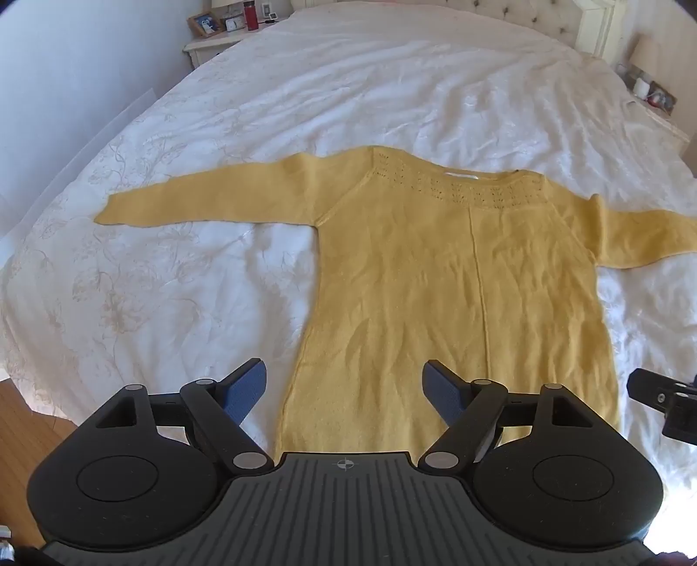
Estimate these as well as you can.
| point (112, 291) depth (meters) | 0.354 |
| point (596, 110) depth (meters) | 0.647 |
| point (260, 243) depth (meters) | 0.420 |
